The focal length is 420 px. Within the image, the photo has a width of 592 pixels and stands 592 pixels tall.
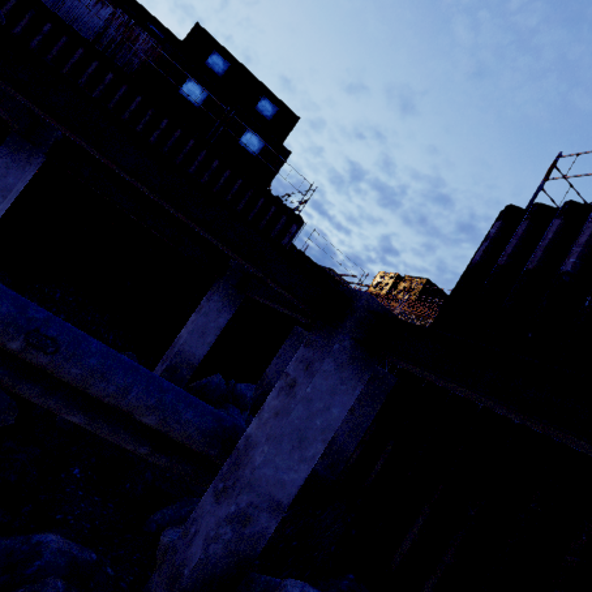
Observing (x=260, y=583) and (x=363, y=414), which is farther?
(x=363, y=414)

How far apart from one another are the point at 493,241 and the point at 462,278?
2.65 feet

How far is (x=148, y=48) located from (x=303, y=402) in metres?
14.7

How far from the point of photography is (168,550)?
484cm

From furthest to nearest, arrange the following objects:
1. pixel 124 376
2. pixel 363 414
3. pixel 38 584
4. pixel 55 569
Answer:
pixel 363 414 → pixel 124 376 → pixel 55 569 → pixel 38 584

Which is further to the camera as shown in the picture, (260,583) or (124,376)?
(124,376)

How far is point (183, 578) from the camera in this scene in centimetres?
437

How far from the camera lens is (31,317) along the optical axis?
16.8ft

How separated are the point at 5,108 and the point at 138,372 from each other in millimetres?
4227

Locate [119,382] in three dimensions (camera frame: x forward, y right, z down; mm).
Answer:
(5654, -2486, 1198)

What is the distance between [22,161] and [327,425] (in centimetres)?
713

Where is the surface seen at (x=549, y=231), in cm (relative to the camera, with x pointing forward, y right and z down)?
(664, 372, -99)

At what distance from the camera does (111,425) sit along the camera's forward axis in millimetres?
6258

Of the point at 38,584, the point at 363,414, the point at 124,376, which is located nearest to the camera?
the point at 38,584

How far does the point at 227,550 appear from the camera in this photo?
14.7 feet

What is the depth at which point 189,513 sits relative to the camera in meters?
6.70

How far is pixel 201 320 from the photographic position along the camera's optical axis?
9.08 metres

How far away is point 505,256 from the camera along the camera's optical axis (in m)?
7.00

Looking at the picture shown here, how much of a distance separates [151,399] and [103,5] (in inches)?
566

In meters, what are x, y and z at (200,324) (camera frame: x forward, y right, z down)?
(9.08, -2.16, 0.60)

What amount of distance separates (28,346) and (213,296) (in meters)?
4.40

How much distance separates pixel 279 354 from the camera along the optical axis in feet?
52.7
